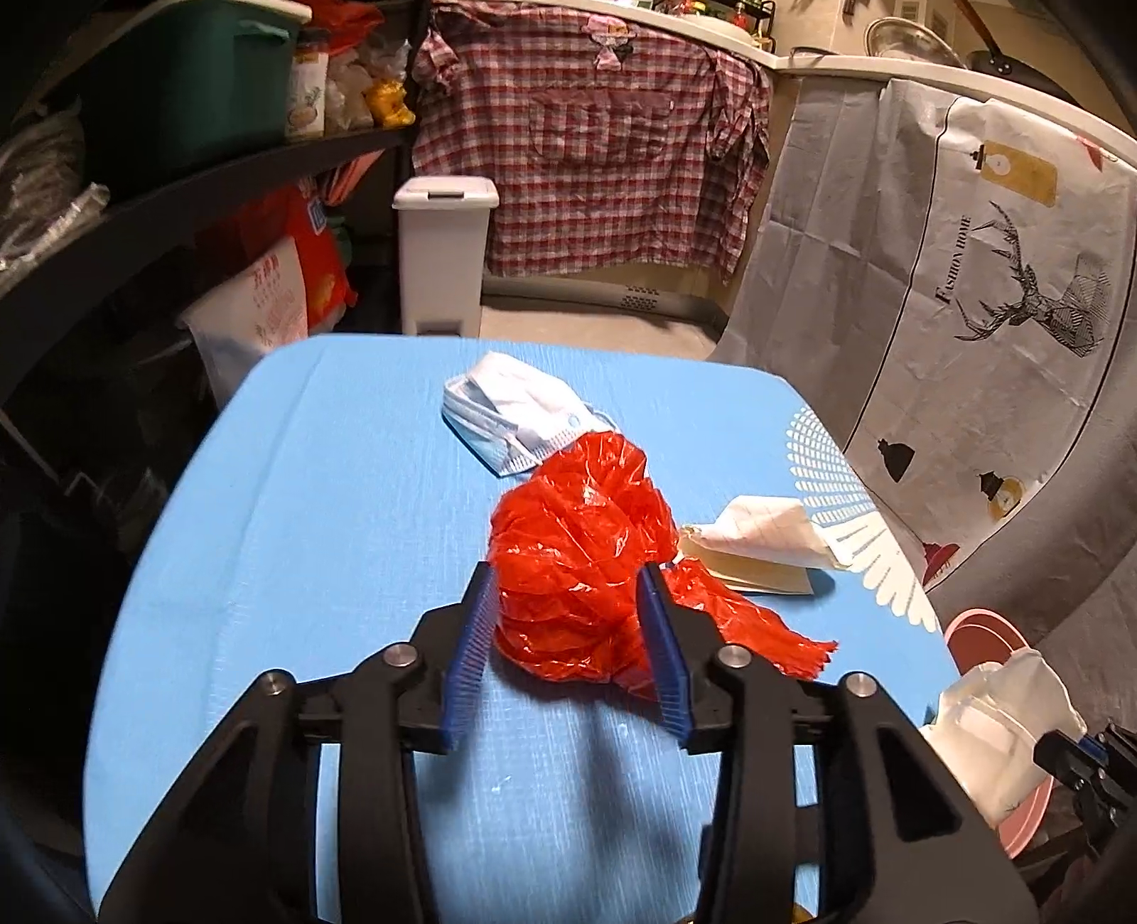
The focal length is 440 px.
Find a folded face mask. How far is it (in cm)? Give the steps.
Pixel: (512, 420)
Edges: (478, 458), (558, 378)
Size in pixels = sqrt((558 - 478)^2 + (458 - 378)^2) = 113 px
Actual size: about 6.2 cm
Depth = focal length * actual size / size in pixels = 440 * 6.2 / 113 = 24.1 cm
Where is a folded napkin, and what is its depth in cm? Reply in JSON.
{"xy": [760, 547], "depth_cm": 18.4}
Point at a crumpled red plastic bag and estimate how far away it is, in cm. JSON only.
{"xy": [575, 561], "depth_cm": 13.4}
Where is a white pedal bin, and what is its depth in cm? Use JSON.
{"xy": [445, 249], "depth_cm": 71.9}
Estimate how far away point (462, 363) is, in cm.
30.1
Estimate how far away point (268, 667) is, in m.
0.13
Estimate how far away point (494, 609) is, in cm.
11.6
